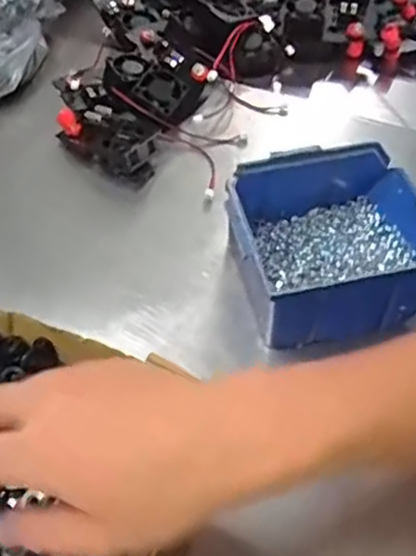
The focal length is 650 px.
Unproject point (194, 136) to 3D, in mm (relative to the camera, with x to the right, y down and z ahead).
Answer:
(-13, -129, 590)

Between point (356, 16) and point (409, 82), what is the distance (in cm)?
8.7

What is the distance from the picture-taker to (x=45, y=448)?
0.271m

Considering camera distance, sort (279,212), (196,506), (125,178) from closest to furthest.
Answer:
(196,506) → (279,212) → (125,178)

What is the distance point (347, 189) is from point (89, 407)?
300 millimetres

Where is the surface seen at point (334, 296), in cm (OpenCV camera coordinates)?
(7.8, 1.1, 41.1)

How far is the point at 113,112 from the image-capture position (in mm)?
583

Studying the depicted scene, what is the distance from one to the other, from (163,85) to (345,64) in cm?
20.8

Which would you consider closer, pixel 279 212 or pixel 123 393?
pixel 123 393

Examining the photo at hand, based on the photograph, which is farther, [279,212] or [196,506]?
[279,212]

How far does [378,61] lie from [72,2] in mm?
357

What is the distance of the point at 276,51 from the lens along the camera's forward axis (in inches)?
25.95

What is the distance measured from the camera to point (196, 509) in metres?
0.276

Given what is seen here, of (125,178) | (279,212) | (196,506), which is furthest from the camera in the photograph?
(125,178)

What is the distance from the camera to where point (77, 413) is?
0.275 meters

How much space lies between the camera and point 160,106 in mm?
582

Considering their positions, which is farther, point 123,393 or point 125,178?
point 125,178

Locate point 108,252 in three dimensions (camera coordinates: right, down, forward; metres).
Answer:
(-0.080, -0.021, 0.515)

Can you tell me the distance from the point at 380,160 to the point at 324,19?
244 mm

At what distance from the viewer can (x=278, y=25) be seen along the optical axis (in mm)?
679

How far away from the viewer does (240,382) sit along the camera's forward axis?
0.304 m

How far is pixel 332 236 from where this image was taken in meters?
0.500

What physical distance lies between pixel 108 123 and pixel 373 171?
235mm
